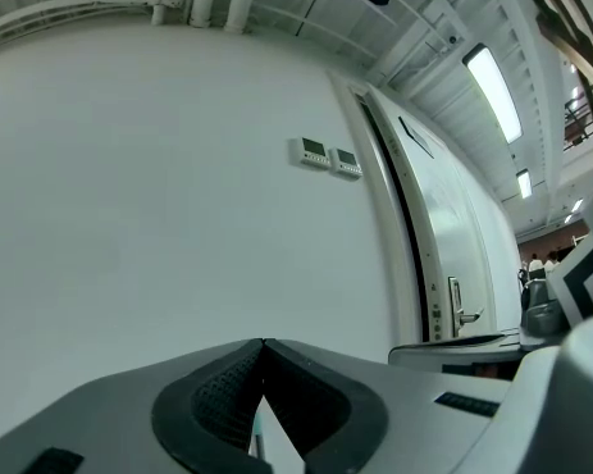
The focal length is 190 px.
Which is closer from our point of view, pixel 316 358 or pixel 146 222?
pixel 316 358

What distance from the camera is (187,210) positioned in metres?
0.307

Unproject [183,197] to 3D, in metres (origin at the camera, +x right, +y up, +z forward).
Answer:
(-0.202, 0.074, 0.311)

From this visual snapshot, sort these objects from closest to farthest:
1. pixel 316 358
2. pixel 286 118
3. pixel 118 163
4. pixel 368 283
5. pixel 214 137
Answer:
pixel 316 358 < pixel 118 163 < pixel 214 137 < pixel 368 283 < pixel 286 118

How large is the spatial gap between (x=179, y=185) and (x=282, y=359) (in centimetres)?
35.1

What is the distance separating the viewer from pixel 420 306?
0.556 meters

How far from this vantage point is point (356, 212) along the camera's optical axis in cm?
51.5

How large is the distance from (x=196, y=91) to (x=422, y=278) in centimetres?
89.4

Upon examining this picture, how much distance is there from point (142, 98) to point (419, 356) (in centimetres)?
69.8

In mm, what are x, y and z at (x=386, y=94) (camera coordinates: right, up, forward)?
(653, 987, 1164)

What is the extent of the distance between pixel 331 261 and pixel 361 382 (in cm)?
36.0

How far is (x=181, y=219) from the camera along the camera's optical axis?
296 millimetres

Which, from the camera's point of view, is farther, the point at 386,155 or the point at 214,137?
the point at 386,155

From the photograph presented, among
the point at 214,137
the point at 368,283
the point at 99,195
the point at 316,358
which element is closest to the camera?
the point at 316,358

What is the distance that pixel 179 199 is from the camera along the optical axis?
0.306 m

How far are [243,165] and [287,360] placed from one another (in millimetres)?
396

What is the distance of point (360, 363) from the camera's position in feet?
0.244

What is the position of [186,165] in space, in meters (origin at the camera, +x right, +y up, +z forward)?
(-0.213, 0.146, 0.333)

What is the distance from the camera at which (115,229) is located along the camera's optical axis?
9.29 inches

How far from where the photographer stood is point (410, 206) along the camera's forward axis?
651mm

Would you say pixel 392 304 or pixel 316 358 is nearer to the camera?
pixel 316 358

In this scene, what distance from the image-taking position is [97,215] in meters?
0.225

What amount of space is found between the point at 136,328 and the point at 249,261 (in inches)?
8.47
